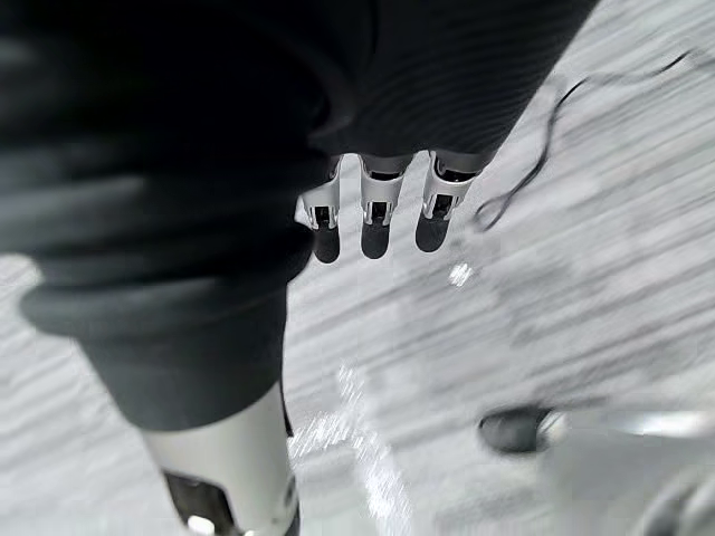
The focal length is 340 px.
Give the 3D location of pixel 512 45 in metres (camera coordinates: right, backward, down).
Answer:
(0.030, -0.061, -0.043)

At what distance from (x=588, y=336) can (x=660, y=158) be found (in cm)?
31.7

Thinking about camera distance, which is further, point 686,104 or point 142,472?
point 142,472

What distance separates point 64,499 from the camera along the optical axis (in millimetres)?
759

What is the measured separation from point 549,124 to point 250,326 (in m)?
0.731

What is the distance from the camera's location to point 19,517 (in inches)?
31.70

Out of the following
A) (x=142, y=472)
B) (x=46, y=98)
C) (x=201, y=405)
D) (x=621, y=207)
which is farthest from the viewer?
(x=142, y=472)

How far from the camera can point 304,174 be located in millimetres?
61

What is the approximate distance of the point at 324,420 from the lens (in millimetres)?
590

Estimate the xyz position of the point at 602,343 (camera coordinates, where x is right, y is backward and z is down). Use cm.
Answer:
(37.3, -49.4, 9.0)

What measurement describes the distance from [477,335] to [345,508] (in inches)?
13.84

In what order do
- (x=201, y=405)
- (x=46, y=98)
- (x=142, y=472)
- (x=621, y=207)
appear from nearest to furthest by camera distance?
(x=46, y=98) → (x=201, y=405) → (x=621, y=207) → (x=142, y=472)

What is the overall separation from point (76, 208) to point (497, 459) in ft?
1.933

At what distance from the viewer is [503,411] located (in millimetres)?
511

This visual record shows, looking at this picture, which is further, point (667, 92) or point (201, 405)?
point (667, 92)

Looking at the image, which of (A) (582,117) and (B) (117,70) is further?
(A) (582,117)

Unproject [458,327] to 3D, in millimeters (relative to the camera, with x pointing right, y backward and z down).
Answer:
(184, -560, 76)

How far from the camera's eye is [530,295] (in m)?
0.542

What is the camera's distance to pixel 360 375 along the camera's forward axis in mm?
588

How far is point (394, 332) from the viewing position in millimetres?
589

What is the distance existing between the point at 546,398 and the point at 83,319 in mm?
583

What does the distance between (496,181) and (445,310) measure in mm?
256

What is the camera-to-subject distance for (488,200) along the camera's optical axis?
23.80 inches
